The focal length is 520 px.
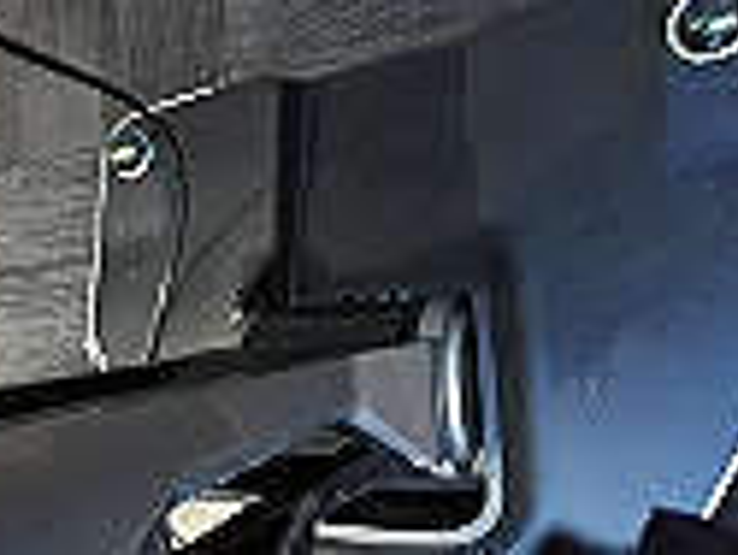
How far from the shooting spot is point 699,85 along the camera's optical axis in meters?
0.365

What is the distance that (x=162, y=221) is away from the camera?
55.2 centimetres

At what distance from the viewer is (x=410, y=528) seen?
1.248 feet

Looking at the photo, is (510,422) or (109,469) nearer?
(109,469)

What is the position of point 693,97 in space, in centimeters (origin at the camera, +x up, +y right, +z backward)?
(13.2, 23.8, -36.5)

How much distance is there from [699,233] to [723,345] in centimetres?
7.9

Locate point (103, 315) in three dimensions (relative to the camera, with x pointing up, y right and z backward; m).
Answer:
(-0.041, -0.283, -0.562)

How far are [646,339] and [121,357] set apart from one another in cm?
49.3

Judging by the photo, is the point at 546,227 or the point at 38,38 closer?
the point at 546,227

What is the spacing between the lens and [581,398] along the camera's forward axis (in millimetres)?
363

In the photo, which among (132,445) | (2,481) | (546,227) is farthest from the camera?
(546,227)

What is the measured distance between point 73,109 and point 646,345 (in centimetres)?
101.6

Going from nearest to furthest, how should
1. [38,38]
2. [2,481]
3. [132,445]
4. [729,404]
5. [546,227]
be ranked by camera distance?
[2,481]
[132,445]
[729,404]
[546,227]
[38,38]

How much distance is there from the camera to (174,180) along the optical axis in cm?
55.4

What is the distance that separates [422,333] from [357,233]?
0.182m

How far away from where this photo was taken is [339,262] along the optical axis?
19.28 inches

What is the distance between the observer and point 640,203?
1.213 ft

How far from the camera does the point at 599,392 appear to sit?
35.9 cm

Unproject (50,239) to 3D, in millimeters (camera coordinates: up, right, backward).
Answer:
(70, -585, -974)

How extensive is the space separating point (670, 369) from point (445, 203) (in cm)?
22.3

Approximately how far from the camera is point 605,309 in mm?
367

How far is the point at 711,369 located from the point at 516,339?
0.130m

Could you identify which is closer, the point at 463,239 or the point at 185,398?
the point at 185,398
